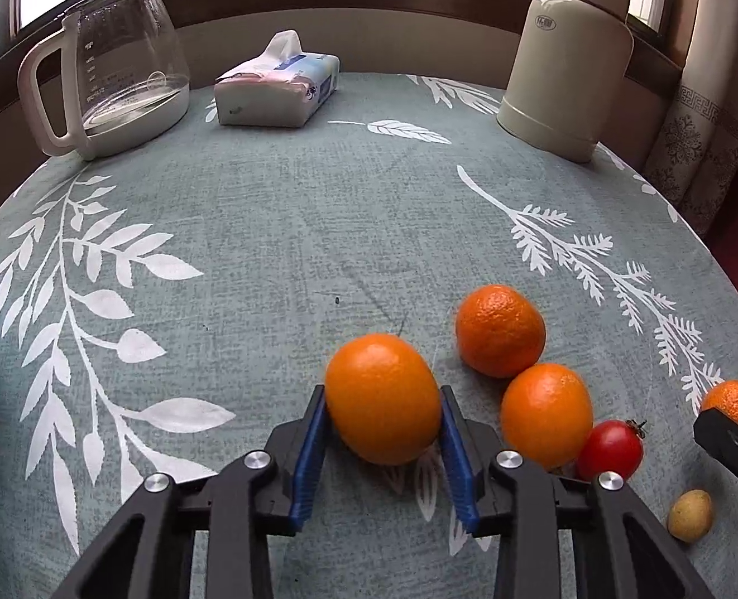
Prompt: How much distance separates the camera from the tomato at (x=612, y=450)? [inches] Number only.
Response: 3.8

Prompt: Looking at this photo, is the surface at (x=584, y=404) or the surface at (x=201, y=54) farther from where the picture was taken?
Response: surface at (x=201, y=54)

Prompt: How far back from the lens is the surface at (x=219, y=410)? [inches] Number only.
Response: 4.7

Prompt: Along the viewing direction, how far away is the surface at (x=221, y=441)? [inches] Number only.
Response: 4.4

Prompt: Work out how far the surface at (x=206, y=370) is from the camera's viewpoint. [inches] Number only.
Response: 5.1

